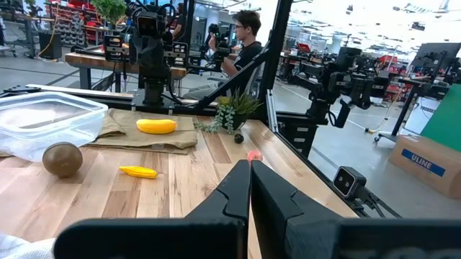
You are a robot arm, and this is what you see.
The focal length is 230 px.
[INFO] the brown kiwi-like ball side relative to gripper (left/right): Left.
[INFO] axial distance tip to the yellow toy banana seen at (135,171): 10.0 inches.
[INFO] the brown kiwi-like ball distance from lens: 14.2 inches.
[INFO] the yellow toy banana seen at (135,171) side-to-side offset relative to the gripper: Left: 7.0 inches.
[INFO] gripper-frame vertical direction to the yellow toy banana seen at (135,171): Down.
